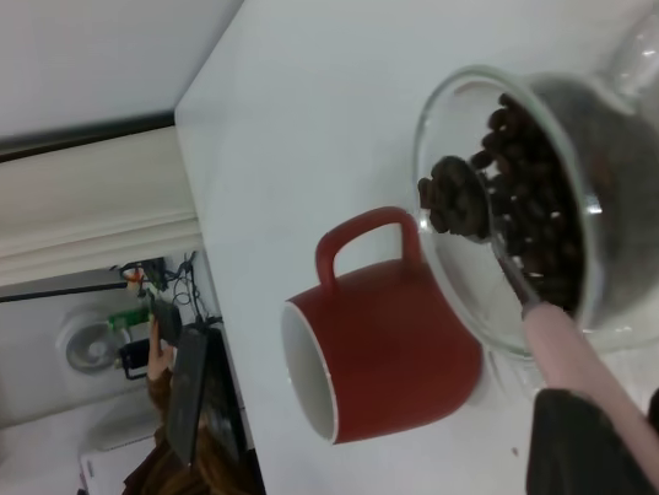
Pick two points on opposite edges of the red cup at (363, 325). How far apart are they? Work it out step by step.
True span ≈ 10.7 cm
Edge pixels: (319, 241), (416, 425)
Span in the image = √((416 − 319)² + (425 − 241)²) = 208 px
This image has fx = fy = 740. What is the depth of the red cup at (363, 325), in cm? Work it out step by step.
Depth = focal length × true span ÷ span in the image = 740 × 10.7 ÷ 208 = 38.1 cm
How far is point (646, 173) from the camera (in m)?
0.200
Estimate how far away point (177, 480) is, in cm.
192.6
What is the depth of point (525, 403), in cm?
36.7
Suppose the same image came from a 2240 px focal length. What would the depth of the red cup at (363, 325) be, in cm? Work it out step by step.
Depth = focal length × true span ÷ span in the image = 2240 × 10.7 ÷ 208 = 115.2 cm
